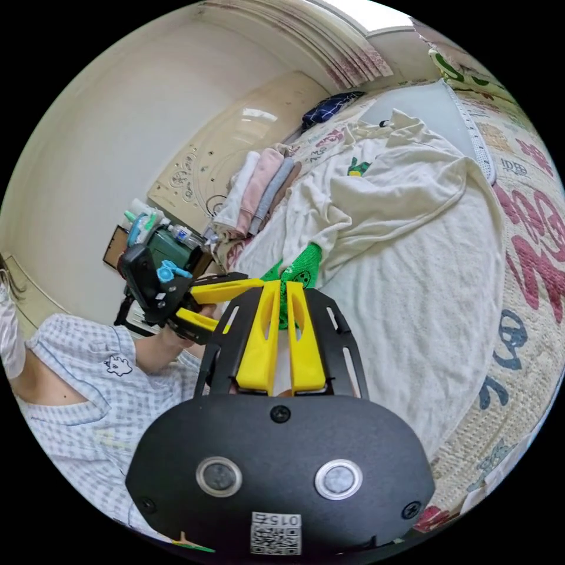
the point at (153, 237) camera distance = 4.3 ft.
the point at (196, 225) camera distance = 5.8 ft.
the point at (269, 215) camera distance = 3.0 ft.
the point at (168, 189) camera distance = 4.9 ft.
